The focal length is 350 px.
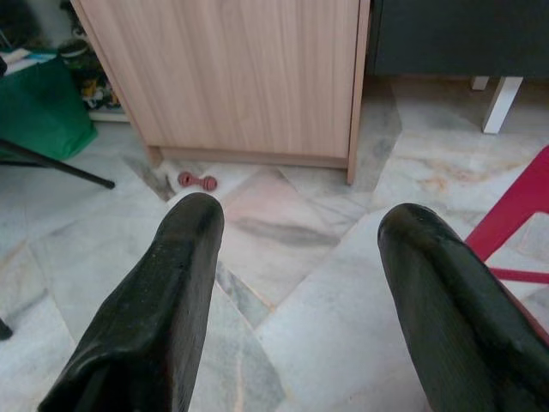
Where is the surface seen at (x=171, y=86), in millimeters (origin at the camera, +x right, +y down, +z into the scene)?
(-244, -271, 791)

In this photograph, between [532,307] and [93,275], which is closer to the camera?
[532,307]

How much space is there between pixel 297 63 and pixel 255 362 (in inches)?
22.70

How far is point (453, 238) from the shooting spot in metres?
0.077

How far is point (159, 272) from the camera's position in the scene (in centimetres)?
6.4

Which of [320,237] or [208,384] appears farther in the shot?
[320,237]

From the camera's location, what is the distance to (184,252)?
0.071 meters

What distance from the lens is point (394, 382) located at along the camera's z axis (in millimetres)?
580

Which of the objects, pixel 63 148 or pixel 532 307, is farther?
pixel 63 148

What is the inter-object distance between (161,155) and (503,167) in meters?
0.940

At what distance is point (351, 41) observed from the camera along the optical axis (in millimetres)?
634

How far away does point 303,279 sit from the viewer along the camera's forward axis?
0.728m

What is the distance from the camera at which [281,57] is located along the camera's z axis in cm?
68.4

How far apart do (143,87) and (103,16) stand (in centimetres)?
15.9

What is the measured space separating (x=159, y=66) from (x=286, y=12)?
31.1 centimetres

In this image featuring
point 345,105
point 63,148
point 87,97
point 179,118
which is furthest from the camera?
point 87,97

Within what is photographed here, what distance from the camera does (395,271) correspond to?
3.73 inches

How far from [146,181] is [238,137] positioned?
12.25 inches

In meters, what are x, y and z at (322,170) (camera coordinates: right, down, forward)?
(0.125, -0.093, 0.948)

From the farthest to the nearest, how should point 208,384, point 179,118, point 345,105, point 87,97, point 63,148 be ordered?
point 87,97 → point 63,148 → point 179,118 → point 345,105 → point 208,384

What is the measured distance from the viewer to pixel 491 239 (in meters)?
0.425

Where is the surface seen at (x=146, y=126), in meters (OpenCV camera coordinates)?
(-0.341, -0.203, 0.897)

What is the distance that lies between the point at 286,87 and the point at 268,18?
0.471ft
